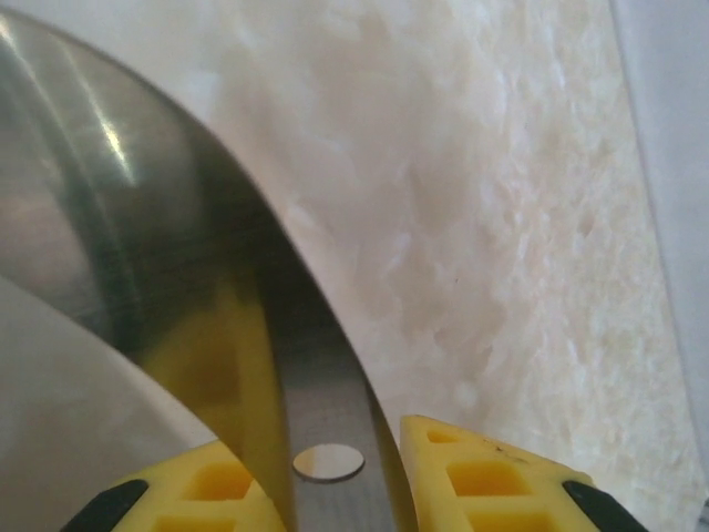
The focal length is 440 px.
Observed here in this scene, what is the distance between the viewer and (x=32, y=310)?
0.103 m

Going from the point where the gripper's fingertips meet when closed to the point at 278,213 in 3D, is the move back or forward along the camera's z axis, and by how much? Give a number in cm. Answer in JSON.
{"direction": "forward", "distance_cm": 4.5}

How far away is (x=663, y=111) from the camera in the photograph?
295 mm

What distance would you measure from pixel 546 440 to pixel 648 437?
15.2cm

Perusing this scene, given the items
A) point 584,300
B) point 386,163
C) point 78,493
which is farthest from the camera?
point 584,300

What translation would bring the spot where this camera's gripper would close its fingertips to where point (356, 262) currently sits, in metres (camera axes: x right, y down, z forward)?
(0.000, -0.038, 0.065)

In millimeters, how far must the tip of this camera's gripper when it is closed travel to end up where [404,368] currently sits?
85

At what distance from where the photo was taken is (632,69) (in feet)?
0.912

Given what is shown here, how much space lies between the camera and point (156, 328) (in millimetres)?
63

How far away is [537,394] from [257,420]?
0.209 m

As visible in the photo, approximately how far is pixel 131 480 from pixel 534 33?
242 millimetres

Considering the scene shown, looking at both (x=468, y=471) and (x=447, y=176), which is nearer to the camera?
(x=468, y=471)

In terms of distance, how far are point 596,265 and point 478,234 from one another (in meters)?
0.115

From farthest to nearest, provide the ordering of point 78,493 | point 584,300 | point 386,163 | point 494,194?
point 584,300 → point 494,194 → point 386,163 → point 78,493

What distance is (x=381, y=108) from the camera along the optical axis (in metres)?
0.160

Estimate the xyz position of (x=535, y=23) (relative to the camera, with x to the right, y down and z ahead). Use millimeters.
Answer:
(89, -121, 212)

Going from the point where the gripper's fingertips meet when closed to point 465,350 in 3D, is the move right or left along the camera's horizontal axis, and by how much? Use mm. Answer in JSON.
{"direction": "right", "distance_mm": 50}

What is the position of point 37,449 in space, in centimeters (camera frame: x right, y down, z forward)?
(-7.8, 4.4, 10.5)

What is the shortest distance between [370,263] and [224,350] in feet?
0.334

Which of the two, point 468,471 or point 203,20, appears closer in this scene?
point 468,471

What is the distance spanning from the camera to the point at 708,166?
0.995ft

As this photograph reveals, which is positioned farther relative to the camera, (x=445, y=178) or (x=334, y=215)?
(x=445, y=178)

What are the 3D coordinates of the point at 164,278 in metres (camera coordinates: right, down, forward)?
(-0.028, 0.001, 0.064)

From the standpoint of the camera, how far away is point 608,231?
272 millimetres

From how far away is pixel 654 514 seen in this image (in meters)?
0.351

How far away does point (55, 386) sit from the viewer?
10.7 centimetres
